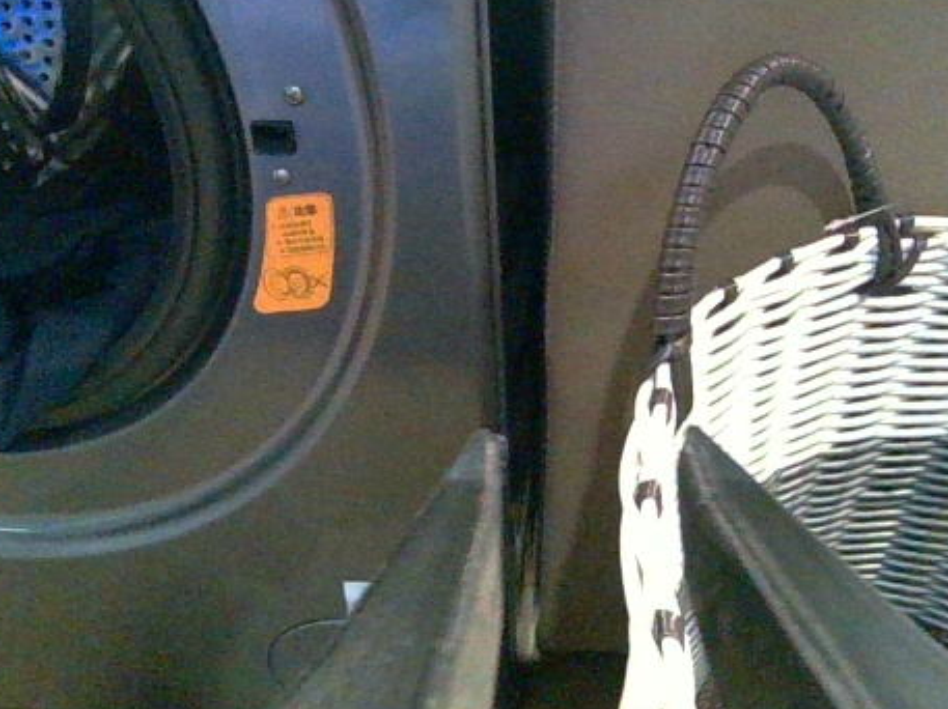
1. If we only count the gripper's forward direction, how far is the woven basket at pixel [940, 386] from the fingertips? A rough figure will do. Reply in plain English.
Around 229 millimetres to go.
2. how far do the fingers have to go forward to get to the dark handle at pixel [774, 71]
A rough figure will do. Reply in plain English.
About 190 millimetres along the axis.
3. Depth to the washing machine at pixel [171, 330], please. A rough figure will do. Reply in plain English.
Around 401 millimetres.
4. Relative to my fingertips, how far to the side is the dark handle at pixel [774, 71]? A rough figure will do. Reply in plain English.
Roughly 81 millimetres right for the dark handle at pixel [774, 71].
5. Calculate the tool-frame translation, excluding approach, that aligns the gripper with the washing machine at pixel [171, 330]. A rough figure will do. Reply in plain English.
The alignment correction needed for the washing machine at pixel [171, 330] in gripper coordinates is 169 millimetres left and 160 millimetres down.
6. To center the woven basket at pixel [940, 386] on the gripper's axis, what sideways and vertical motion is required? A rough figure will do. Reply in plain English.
The sideways and vertical offset from the gripper's axis to the woven basket at pixel [940, 386] is 198 millimetres right and 174 millimetres down.
